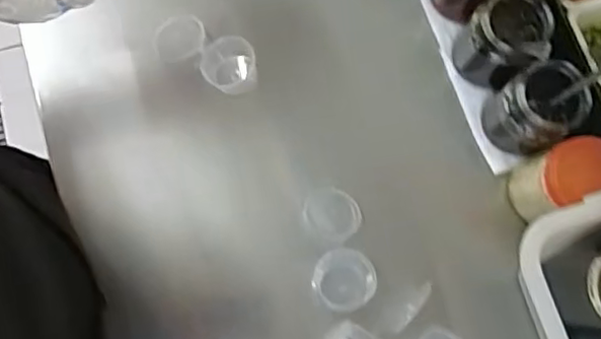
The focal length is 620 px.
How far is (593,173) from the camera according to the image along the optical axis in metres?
0.495

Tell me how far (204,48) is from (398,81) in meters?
0.262

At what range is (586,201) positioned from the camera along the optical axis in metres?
0.480

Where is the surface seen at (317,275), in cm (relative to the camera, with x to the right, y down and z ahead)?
(1.4, 9.0, 53.6)

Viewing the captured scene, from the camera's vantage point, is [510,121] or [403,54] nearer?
[510,121]

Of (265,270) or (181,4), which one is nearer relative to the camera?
(181,4)

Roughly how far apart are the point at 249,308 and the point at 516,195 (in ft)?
1.178

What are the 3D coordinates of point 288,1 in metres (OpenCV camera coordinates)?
(-0.014, -0.193, 0.704)

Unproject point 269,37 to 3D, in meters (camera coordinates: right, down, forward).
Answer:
(-0.038, -0.158, 0.731)

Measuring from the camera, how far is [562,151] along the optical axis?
1.663 ft

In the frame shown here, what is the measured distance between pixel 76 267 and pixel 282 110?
394mm

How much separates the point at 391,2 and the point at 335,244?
29.7cm

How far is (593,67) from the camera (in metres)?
0.510

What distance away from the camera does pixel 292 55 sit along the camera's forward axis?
2.435 ft

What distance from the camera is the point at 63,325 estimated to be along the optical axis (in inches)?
14.85

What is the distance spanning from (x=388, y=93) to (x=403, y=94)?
18 mm

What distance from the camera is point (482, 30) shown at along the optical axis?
539mm

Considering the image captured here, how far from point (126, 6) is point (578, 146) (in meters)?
0.432

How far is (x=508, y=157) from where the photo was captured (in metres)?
0.581

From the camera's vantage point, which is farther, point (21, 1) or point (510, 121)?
point (510, 121)

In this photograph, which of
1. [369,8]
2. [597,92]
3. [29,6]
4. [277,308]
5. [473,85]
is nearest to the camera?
[29,6]

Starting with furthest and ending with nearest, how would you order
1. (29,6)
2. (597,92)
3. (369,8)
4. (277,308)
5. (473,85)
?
1. (277,308)
2. (369,8)
3. (473,85)
4. (597,92)
5. (29,6)

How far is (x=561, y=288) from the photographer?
0.531 m
